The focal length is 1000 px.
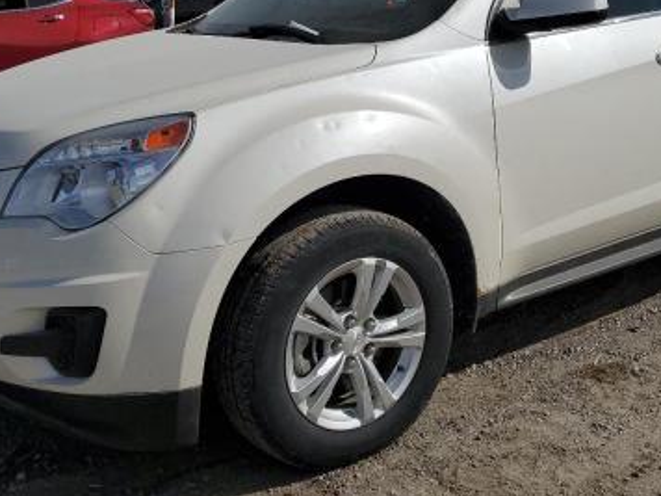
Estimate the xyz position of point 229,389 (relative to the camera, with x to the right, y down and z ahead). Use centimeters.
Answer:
(-28, 39, 285)

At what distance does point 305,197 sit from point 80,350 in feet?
2.41

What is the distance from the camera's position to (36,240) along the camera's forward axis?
2.69 meters

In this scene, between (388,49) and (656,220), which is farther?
(656,220)

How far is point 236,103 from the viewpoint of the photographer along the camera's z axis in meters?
2.81

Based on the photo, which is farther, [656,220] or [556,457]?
[656,220]

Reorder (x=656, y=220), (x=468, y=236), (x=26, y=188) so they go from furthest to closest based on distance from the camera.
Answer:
1. (x=656, y=220)
2. (x=468, y=236)
3. (x=26, y=188)

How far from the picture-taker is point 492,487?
2.97m

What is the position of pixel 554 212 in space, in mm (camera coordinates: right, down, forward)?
(781, -122, 3457)

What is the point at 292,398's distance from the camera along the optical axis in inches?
114

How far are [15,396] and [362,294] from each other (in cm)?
100

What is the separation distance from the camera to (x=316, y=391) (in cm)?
299

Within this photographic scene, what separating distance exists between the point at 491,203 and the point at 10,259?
1.47 meters

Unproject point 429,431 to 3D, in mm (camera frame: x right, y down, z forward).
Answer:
(328, 601, 3335)

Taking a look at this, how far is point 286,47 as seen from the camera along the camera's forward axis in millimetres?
3289

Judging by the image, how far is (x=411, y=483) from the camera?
119 inches

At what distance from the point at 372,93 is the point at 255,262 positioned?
2.06 feet

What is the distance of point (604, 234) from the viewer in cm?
367

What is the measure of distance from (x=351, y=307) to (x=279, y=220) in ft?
1.14

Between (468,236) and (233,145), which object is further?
(468,236)

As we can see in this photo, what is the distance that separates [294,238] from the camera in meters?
2.84

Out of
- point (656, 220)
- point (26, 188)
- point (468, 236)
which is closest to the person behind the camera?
point (26, 188)

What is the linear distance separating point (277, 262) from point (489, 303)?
931mm
